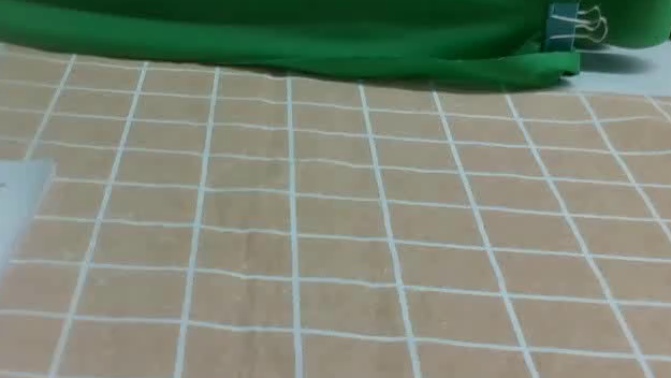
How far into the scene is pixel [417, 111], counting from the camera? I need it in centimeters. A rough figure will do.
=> 58
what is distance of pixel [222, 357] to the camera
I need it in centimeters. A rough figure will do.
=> 37
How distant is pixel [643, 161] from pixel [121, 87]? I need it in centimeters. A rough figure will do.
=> 30
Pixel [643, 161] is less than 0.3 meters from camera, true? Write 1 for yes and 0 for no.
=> 0
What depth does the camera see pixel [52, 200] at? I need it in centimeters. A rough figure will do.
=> 45
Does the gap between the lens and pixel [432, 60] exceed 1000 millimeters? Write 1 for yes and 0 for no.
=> 0
